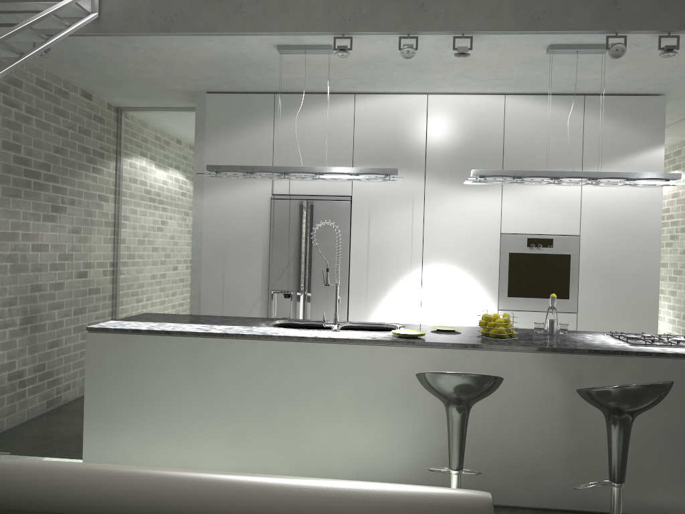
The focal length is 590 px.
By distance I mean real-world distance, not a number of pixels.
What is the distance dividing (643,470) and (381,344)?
5.56 ft

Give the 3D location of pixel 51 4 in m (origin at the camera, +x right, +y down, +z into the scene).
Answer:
(-1.96, -1.70, 3.99)

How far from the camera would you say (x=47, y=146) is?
5180mm

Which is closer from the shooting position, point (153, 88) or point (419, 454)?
point (419, 454)

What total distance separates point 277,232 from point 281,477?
12.0 ft

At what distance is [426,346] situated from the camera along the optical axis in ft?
11.8

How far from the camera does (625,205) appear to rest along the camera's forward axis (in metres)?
5.31

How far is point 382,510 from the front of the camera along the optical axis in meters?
1.96

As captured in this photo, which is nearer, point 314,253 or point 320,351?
point 320,351

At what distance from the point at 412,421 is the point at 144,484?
1.92 m

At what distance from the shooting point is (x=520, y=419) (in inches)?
140

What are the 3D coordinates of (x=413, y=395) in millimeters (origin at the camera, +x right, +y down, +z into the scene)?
(433, 840, 3605)

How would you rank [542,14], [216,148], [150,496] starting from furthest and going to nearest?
[216,148] > [542,14] > [150,496]

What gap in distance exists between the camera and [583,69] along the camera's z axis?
4.68 meters

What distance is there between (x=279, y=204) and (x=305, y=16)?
75.8 inches

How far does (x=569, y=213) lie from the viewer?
211 inches

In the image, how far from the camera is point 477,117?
5.42 m

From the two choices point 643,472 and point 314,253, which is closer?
point 643,472

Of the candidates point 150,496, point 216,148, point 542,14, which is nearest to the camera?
point 150,496

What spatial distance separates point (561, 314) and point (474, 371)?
7.08 ft

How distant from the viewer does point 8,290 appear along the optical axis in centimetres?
472

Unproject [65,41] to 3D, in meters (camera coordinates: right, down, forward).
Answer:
(-2.05, -1.59, 4.39)

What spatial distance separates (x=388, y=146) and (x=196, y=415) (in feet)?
9.85
